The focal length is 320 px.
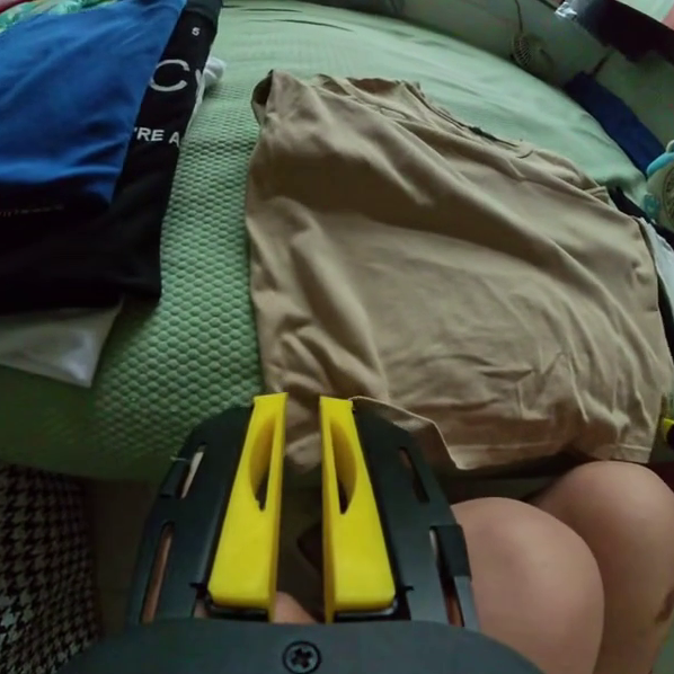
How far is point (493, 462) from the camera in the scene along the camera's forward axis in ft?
0.734

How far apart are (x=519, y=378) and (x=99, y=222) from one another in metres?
0.309

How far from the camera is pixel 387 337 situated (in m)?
0.216

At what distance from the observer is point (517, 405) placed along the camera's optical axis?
225 mm

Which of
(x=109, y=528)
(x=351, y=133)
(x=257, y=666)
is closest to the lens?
(x=257, y=666)

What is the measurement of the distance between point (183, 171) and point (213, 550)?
0.281 metres

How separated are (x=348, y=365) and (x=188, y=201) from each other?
179 mm

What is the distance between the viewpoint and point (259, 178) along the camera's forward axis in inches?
9.41

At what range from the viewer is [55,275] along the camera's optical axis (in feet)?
0.454

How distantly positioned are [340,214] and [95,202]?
0.170 m

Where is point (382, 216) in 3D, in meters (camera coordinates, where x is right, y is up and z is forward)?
(0.037, 0.097, 0.249)

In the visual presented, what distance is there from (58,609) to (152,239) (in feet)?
1.951

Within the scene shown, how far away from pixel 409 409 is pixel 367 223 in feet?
0.470

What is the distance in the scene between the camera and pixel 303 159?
0.242m

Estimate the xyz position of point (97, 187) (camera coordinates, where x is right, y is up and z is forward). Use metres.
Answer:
(-0.136, 0.099, 0.149)

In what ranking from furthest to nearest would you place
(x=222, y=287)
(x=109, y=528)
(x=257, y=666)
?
(x=109, y=528) → (x=222, y=287) → (x=257, y=666)

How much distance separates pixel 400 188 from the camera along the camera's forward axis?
0.258m

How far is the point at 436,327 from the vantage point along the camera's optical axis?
8.92 inches

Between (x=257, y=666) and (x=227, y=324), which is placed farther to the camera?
(x=227, y=324)

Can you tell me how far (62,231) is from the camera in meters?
0.143

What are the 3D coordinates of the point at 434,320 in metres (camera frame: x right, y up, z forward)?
(0.070, 0.014, 0.228)

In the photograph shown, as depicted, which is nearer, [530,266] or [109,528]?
[530,266]

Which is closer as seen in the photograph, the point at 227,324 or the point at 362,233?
the point at 227,324
